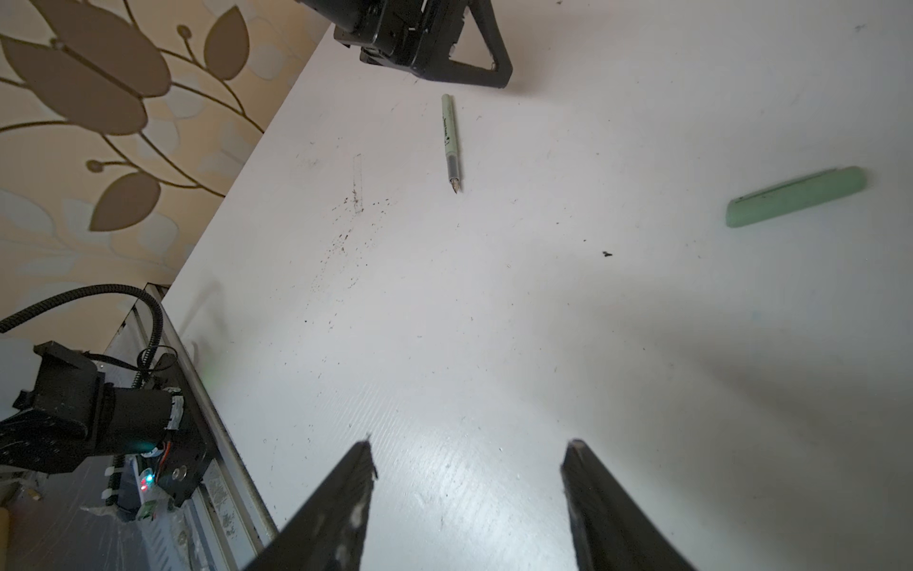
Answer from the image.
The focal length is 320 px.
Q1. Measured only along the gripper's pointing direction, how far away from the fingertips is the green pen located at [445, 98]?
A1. 13.0 inches

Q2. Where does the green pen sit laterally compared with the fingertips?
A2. left: 0.9 inches

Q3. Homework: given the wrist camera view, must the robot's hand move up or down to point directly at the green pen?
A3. up

